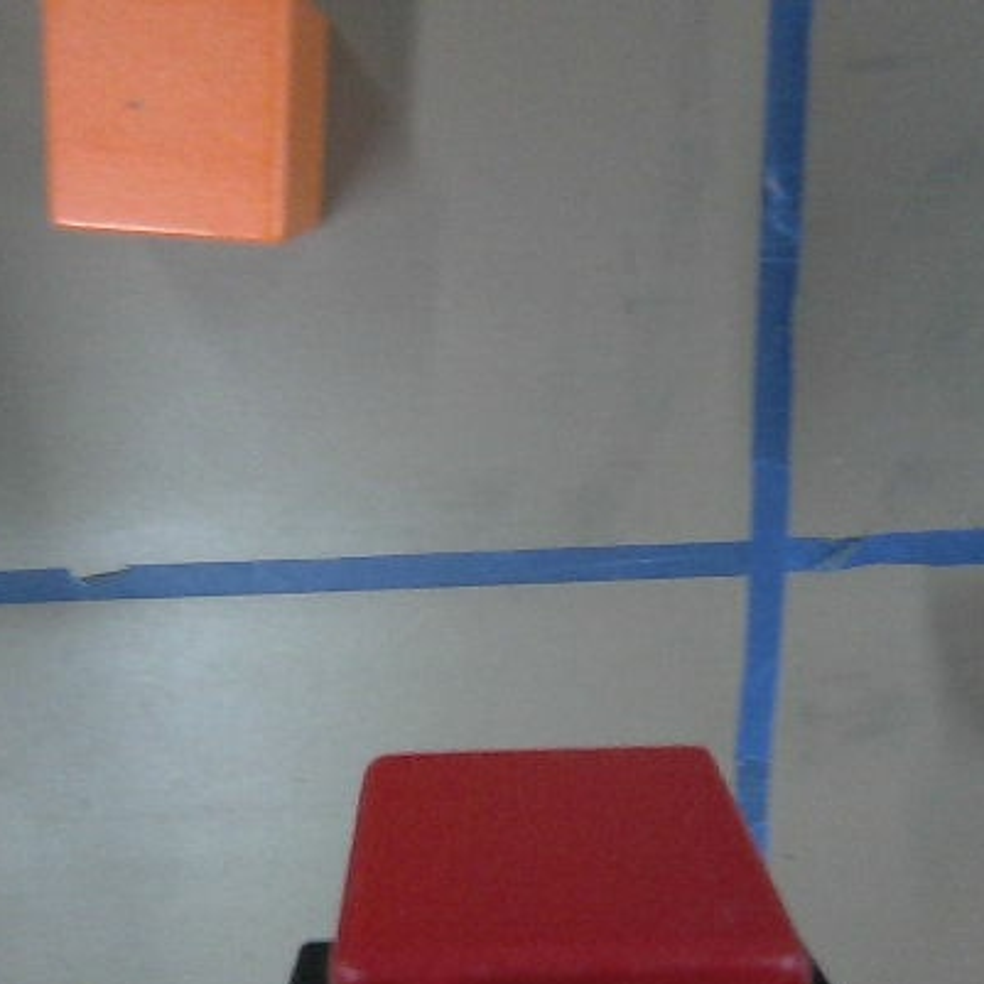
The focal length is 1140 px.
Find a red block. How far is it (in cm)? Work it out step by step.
Location: (575, 975)
Edges: (334, 963), (808, 963)
Size in pixels = 808 - 334 = 474 px
Physical size ≈ 4.9 cm
Distance = focal length * physical size / size in pixels = 1140 * 4.9 / 474 = 11.8 cm
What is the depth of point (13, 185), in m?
0.279
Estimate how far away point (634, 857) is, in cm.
13.1
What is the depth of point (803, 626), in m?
0.312
